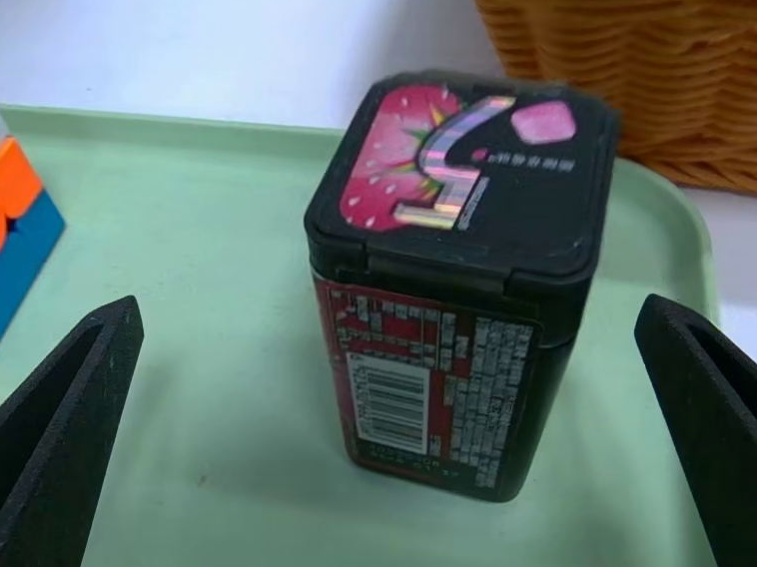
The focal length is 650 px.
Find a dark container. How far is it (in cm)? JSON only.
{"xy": [460, 282], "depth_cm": 9.5}
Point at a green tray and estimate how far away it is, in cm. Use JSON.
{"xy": [205, 540], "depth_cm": 15.6}
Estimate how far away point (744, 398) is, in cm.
10.0
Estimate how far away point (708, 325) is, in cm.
11.3
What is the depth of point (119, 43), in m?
0.309
